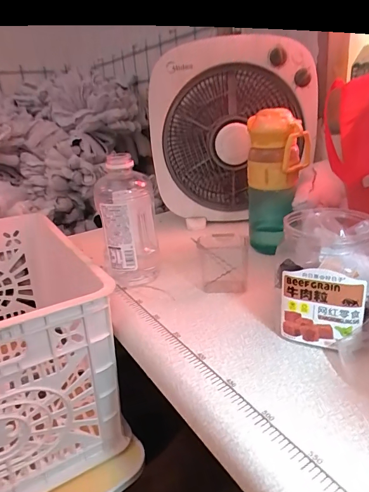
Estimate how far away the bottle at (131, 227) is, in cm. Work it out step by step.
Edge pixels: (119, 153), (132, 286)
Actual size ≈ 20.8 cm
Size in the image = √((132 - 119)² + (286 - 153)²) = 134 px
Focal length ≈ 360 px
Distance = focal length × actual size / size in the image = 360 × 20.8 / 134 = 55.9 cm
